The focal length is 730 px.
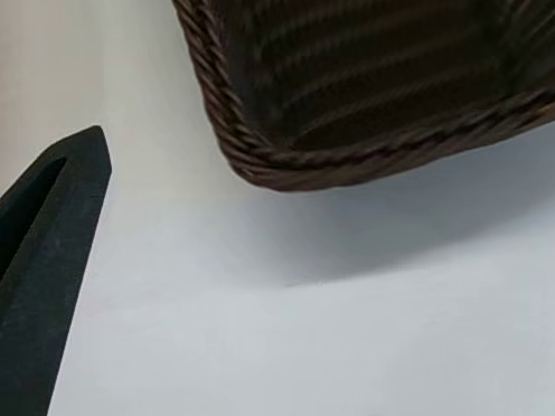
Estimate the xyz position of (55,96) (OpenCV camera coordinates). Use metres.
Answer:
(-0.135, -0.067, 0.433)

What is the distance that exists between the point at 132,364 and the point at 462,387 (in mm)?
170

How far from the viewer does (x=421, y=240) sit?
405 mm

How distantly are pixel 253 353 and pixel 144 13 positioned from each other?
0.741ft

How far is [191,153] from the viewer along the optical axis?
0.42m

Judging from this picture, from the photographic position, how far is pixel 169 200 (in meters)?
0.41

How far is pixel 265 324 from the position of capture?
1.251 ft

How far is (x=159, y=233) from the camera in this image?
39.7cm

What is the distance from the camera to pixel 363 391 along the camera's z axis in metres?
0.37

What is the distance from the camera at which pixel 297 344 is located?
37.8 centimetres

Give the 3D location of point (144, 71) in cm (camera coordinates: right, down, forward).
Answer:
(-8.1, -8.3, 43.8)

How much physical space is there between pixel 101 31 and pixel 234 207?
14.8cm

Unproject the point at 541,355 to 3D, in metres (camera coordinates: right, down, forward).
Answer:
(0.139, 0.078, 0.384)

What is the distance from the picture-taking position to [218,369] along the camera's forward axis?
37.0cm

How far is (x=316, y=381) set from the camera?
0.37 meters

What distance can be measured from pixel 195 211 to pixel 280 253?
5.2cm

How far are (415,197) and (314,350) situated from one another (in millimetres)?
106
